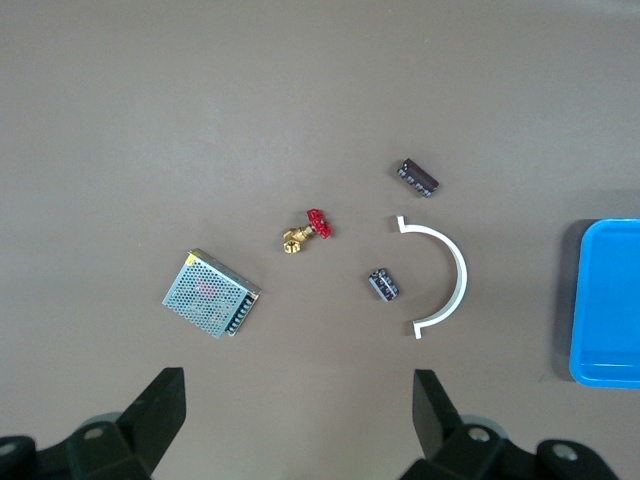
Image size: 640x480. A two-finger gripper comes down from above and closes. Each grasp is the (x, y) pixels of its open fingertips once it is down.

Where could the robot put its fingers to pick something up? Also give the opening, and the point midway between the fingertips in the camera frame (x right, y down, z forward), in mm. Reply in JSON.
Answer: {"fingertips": [[405, 190], [426, 165]], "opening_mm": 49, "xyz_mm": [143, -102, 597]}

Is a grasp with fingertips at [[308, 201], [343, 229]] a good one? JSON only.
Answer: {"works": false, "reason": "slips"}

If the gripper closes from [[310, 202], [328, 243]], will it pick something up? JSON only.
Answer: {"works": true}

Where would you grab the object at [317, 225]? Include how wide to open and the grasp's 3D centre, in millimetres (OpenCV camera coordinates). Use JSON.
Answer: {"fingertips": [[309, 197], [330, 247]], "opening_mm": 86, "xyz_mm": [-5, -34, 614]}

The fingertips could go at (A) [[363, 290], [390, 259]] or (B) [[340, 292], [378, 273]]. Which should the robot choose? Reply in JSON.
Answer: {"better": "A", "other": "finger_hits_object"}

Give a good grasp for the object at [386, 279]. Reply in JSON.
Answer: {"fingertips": [[370, 291], [395, 274]]}

